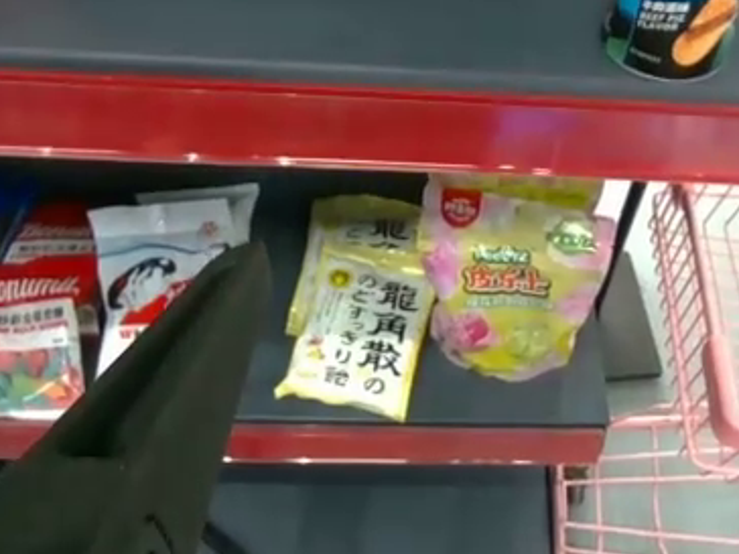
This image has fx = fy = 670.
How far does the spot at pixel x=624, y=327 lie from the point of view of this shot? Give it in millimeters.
1267
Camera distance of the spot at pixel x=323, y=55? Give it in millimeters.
328
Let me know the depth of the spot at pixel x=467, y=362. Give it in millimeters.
682
